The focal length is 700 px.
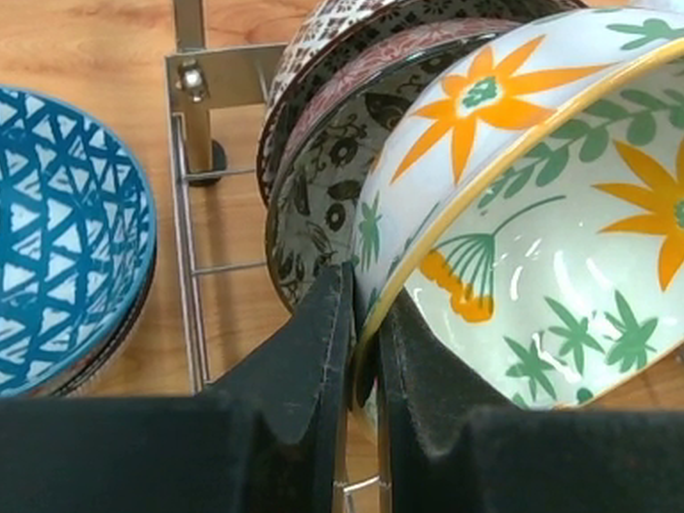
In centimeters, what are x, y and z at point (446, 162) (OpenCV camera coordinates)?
(1.6, -1.5, 10.7)

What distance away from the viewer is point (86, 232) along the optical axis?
24.2 centimetres

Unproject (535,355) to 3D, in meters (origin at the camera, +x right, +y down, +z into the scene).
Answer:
(0.052, 0.026, 0.187)

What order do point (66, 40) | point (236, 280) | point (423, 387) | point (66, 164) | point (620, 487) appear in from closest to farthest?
point (620, 487) → point (423, 387) → point (66, 164) → point (236, 280) → point (66, 40)

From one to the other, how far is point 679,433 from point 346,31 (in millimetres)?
150

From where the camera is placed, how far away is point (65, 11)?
1.128ft

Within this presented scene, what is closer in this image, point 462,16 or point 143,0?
point 462,16

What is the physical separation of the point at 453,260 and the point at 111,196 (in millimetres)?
118

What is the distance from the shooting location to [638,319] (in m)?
0.183

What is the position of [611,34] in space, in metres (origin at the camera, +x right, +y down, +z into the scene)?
(0.042, -0.035, 0.104)

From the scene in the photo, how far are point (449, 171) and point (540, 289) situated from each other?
93 mm

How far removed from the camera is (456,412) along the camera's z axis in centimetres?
7.9

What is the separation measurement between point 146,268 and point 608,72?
0.466 ft

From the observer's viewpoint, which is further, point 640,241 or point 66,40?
point 66,40

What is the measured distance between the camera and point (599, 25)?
0.109 m

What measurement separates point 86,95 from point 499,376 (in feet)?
0.768

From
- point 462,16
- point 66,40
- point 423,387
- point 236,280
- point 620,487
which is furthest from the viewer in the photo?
point 66,40

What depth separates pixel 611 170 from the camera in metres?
0.172

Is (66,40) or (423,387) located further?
(66,40)

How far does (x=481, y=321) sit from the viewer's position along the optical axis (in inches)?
7.29

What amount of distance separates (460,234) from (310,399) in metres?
0.102

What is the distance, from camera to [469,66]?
121 mm

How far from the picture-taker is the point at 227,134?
31.7cm
